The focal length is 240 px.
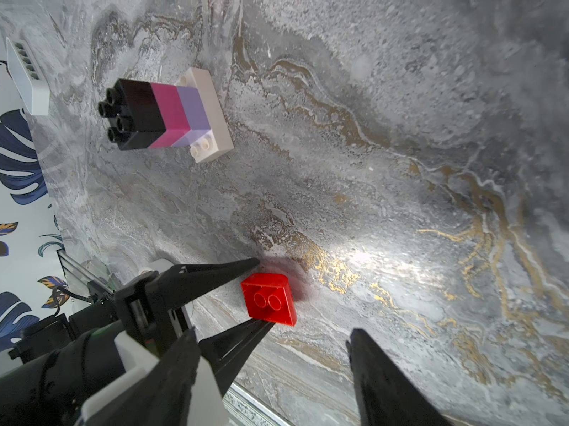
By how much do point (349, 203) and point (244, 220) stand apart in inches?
3.91

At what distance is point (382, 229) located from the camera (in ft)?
0.508

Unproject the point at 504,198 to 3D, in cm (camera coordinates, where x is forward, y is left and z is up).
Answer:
(12.0, -10.7, 0.7)

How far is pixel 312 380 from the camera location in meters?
0.225

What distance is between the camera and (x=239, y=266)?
20.8 centimetres

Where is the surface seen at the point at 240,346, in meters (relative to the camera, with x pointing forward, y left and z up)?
(0.183, 0.034, -0.095)

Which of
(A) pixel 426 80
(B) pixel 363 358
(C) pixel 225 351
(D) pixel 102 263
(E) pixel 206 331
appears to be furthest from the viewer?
(D) pixel 102 263

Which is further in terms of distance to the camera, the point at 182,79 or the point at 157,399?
the point at 182,79

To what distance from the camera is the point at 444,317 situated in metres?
0.149

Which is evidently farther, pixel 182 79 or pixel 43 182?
pixel 43 182

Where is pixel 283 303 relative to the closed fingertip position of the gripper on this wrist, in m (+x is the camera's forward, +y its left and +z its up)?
(0.094, -0.001, -0.018)

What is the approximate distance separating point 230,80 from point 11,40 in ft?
1.596

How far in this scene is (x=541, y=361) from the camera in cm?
13.0

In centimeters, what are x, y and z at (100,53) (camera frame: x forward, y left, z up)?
(27.4, 22.1, 17.9)

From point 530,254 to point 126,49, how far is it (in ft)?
1.199

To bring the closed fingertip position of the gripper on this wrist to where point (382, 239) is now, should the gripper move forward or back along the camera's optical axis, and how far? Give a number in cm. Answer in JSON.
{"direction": "forward", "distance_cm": 6.1}

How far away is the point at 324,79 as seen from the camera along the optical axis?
14.9 cm

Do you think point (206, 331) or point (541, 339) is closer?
point (541, 339)

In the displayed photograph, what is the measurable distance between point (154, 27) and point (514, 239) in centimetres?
30.8

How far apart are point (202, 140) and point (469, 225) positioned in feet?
0.608

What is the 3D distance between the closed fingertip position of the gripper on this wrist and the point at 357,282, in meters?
0.095

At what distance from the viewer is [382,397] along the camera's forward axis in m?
0.074

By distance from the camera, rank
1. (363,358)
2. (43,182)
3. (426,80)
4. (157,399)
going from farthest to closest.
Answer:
(43,182) → (426,80) → (363,358) → (157,399)

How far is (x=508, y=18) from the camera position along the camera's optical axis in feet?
0.341

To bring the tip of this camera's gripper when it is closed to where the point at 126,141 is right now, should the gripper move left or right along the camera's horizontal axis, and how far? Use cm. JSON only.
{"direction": "left", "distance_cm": 9.9}

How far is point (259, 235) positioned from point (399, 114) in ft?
0.449

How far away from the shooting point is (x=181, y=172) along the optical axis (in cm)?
25.1
